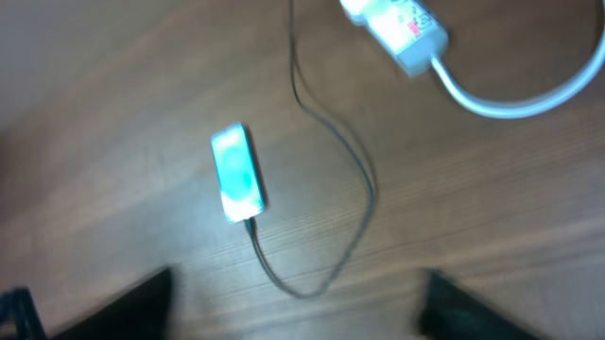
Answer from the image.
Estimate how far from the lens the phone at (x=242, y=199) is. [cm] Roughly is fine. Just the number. 48
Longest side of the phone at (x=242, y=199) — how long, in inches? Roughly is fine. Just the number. 6
